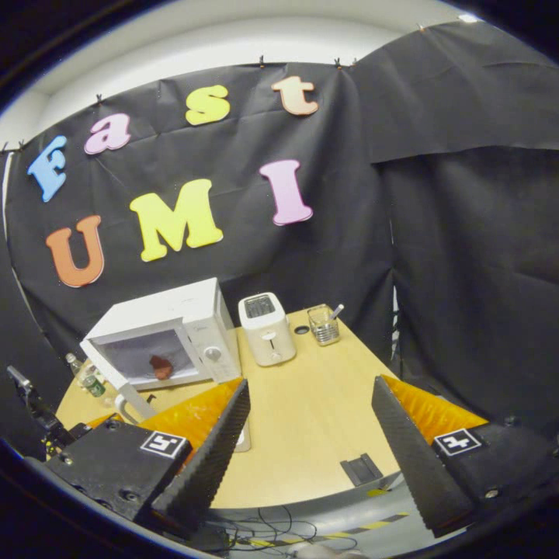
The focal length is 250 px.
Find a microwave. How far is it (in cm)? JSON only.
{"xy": [171, 324], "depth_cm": 55.4}
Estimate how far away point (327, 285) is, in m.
1.070
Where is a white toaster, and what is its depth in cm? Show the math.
Pixel: (262, 313)
Opposite edges: (246, 335), (287, 322)
Size in the image = √((287 - 246)² + (335 - 322)²) = 43 px
Actual size ≈ 12.2 cm
Distance from the camera = focal length · actual size / size in the image = 250 · 12.2 / 43 = 70.9 cm
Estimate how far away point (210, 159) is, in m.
0.827
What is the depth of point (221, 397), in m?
0.118
